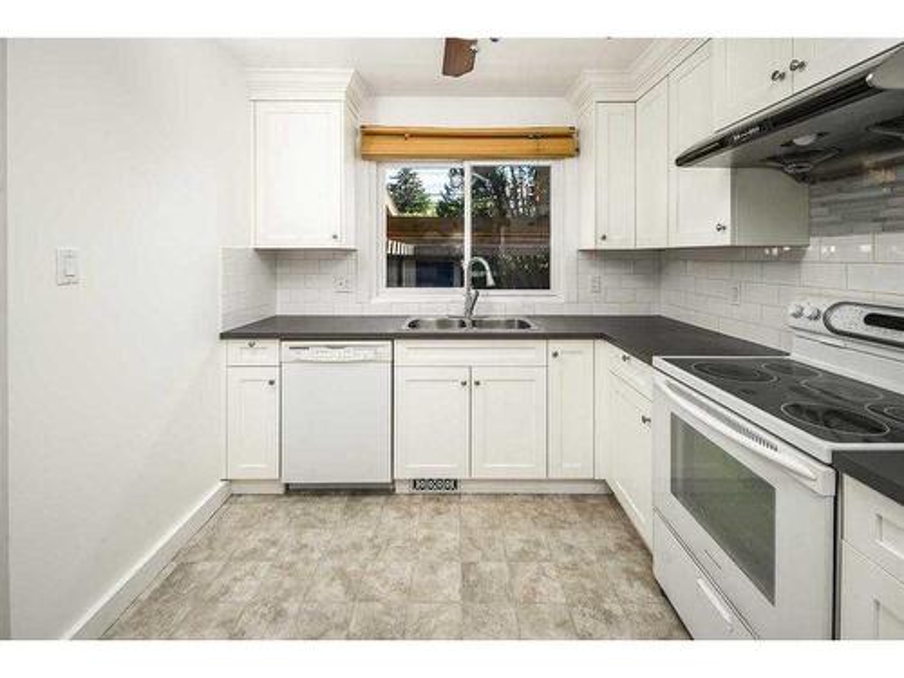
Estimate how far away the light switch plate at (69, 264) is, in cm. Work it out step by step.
Opposite edges: (67, 248), (67, 285)
Real size ≈ 10.8 cm
Size in pixels = 285 − 248 = 37 px
Focal length ≈ 570 px
Distance = focal length × real size / size in pixels = 570 × 10.8 / 37 = 166.4 cm
